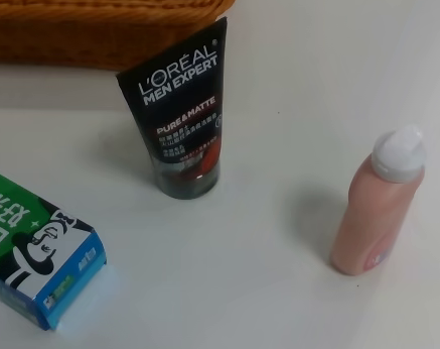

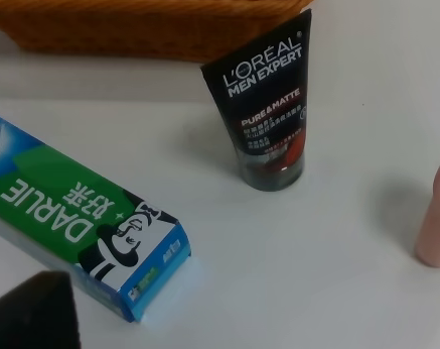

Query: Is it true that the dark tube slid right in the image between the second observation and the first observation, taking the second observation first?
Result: no
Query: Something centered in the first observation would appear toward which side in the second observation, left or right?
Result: right
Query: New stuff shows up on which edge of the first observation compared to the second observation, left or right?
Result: right
